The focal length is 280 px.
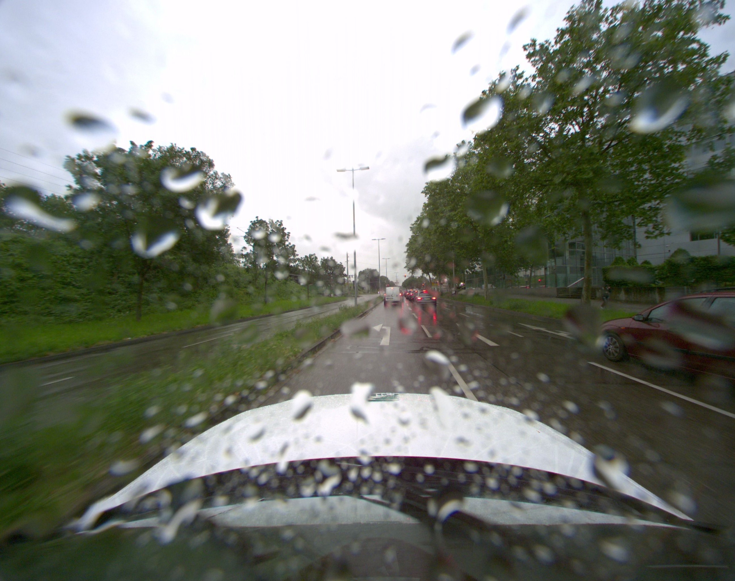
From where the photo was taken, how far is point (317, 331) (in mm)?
7948

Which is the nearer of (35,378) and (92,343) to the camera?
(35,378)

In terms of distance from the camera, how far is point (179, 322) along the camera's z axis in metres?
13.9

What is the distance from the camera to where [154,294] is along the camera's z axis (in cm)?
2138

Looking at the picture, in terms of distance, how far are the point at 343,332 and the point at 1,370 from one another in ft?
29.0

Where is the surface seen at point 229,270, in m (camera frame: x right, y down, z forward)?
(-20.13, -2.55, 38.66)

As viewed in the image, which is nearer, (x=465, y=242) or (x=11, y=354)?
(x=11, y=354)

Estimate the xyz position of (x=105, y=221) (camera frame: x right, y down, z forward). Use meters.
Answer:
(-12.43, -3.09, 12.80)

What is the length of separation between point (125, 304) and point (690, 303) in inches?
1036

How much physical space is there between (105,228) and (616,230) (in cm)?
2265

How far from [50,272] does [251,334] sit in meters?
15.9

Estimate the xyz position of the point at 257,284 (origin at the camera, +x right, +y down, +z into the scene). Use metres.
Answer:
(-17.13, -0.67, 40.87)

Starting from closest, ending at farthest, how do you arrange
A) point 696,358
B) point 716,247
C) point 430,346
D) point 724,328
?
point 724,328 < point 696,358 < point 430,346 < point 716,247

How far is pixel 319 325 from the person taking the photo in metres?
8.63

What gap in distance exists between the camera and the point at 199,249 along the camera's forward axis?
52.5ft

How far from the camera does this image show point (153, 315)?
16.1 m

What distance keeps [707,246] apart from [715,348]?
4622cm

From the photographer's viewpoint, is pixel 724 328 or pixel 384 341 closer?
pixel 724 328

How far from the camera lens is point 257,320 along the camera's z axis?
66.9 ft

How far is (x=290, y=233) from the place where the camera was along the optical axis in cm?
3138

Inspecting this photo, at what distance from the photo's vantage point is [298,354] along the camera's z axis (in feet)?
17.5

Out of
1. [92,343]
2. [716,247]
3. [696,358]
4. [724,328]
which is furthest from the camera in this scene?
[716,247]

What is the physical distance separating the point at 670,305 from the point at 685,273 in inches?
782
